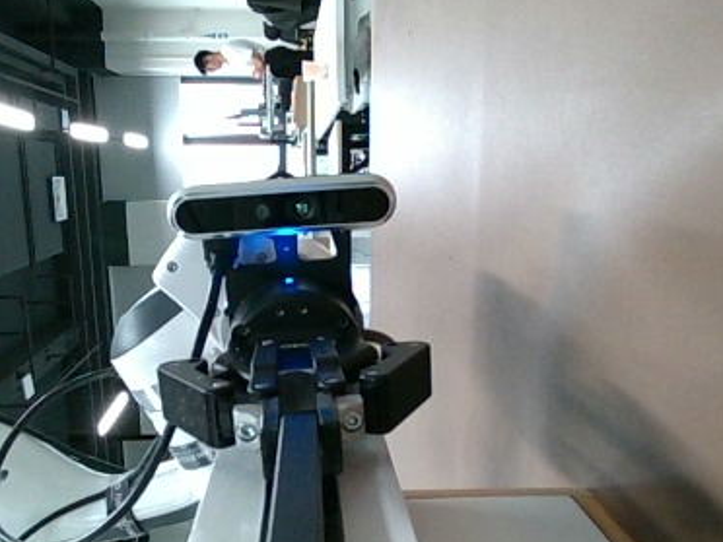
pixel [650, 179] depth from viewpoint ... 14 in.
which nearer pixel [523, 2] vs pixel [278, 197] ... Pixel [278, 197].
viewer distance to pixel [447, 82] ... 30 in.
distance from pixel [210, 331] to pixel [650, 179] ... 9 in.
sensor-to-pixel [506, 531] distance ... 15 in.
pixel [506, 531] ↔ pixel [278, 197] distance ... 8 in.
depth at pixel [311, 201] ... 14 in.
